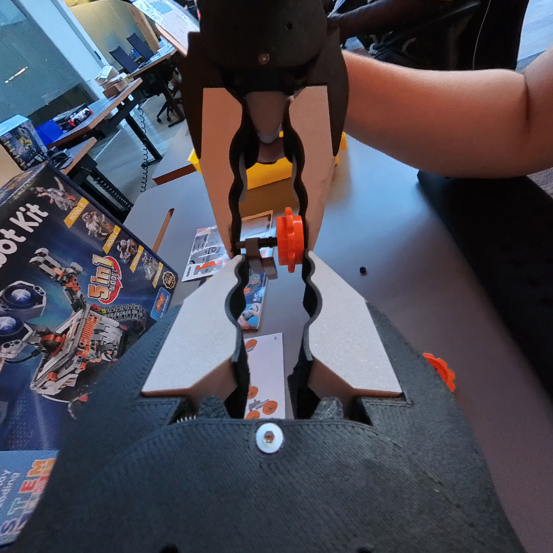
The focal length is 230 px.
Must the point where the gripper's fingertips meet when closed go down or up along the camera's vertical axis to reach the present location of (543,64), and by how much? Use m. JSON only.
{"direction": "up", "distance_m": 0.188}

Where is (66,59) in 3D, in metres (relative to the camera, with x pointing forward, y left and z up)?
(4.323, 3.920, 4.038)

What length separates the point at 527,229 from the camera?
0.776ft

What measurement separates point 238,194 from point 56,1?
7755mm

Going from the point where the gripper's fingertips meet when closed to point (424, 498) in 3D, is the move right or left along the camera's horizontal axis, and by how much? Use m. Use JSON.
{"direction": "right", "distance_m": 0.027}

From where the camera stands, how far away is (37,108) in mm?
3710

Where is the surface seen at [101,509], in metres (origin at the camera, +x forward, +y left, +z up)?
(0.041, 0.031, -0.041)

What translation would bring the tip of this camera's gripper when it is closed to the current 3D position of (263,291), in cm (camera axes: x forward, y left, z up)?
(17.9, 1.9, -3.6)

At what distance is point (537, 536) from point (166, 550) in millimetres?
247

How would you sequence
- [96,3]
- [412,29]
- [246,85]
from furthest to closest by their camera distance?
[96,3] → [412,29] → [246,85]

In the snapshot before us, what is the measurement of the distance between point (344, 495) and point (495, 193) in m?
0.363

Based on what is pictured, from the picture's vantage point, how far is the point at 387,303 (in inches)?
10.45

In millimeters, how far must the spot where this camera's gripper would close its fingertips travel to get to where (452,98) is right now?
257

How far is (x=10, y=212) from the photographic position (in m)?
0.216

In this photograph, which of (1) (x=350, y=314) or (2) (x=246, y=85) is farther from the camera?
(2) (x=246, y=85)

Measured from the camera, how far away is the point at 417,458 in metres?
0.047

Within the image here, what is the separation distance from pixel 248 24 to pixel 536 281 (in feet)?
0.982

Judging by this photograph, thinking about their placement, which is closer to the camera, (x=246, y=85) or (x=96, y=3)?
(x=246, y=85)

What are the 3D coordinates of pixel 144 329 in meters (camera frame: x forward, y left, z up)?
(0.331, 0.188, -0.076)

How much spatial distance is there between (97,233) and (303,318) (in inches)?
10.98

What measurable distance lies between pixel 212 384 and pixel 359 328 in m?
0.052

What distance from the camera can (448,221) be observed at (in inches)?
11.25

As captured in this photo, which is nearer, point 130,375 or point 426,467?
point 426,467

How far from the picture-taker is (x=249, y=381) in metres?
0.267

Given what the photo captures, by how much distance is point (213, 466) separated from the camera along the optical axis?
0.151 ft

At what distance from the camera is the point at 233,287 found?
10.2cm

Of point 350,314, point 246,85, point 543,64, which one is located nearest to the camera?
point 350,314
